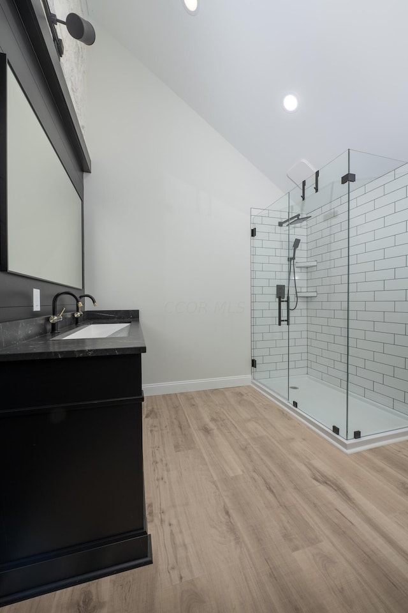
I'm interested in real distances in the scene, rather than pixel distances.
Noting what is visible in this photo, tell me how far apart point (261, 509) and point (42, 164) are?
86.2 inches

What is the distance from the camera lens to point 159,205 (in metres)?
2.88

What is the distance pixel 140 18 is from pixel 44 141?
1.97 metres

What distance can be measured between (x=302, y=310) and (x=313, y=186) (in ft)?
3.92

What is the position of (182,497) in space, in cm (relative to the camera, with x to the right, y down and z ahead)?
(-12, 104, 142)

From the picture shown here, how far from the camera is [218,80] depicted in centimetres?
255

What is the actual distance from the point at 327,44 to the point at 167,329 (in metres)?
2.68

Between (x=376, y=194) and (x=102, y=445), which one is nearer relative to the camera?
(x=102, y=445)

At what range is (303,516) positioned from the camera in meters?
1.27

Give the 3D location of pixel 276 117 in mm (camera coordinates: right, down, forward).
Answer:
(697, -1821, 2508)

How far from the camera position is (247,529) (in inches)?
47.6

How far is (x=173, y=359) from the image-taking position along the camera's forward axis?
2.96 meters

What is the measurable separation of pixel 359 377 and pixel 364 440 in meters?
0.61

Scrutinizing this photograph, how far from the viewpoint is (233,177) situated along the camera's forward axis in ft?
10.2

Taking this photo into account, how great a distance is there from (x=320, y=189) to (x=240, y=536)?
2.55 m

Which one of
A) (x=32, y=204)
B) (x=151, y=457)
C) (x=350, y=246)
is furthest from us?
(x=350, y=246)

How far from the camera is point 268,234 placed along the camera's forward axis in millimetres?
3041

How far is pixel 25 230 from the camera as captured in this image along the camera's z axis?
4.17ft

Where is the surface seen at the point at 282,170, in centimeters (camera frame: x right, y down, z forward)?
(89, -155, 297)

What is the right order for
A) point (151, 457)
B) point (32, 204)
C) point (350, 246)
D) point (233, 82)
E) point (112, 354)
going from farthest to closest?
point (233, 82) → point (350, 246) → point (151, 457) → point (32, 204) → point (112, 354)

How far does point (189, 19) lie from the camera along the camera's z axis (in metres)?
2.22

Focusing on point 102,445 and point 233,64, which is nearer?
point 102,445

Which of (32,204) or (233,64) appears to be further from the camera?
(233,64)
